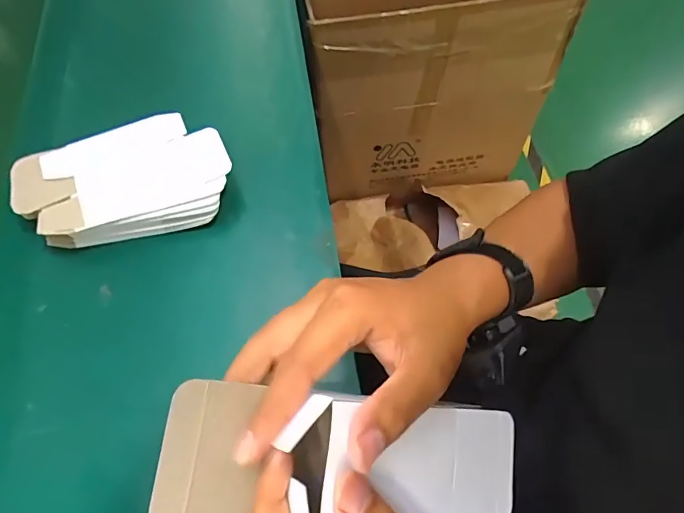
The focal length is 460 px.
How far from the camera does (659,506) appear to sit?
24.9 cm

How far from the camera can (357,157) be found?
3.673 ft

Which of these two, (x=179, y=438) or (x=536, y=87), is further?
(x=536, y=87)

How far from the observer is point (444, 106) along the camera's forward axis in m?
1.005

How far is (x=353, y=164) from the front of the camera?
3.756ft

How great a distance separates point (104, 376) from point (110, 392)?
1.5 cm

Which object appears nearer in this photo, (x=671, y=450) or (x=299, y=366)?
(x=299, y=366)

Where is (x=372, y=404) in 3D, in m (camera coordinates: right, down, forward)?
(0.014, 0.065, 0.202)

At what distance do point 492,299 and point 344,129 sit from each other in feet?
2.657

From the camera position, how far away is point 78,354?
0.408m

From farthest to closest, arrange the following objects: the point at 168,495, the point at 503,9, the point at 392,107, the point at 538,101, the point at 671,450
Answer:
the point at 538,101
the point at 392,107
the point at 503,9
the point at 671,450
the point at 168,495

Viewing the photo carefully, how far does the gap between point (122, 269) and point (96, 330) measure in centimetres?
6.2

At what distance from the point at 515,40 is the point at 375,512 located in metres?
0.923

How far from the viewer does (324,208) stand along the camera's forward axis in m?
0.472

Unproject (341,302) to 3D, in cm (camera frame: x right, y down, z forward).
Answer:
(0.0, 2.3, 22.7)

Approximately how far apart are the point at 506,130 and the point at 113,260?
3.282ft

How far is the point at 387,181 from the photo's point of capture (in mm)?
1214

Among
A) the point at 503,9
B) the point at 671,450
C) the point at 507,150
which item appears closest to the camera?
the point at 671,450

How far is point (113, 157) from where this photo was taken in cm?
45.6

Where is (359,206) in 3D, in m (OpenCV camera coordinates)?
(0.048, -0.135, 1.214)

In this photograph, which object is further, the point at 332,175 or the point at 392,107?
the point at 332,175

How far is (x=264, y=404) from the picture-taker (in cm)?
20.6

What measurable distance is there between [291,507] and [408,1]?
4.670 feet
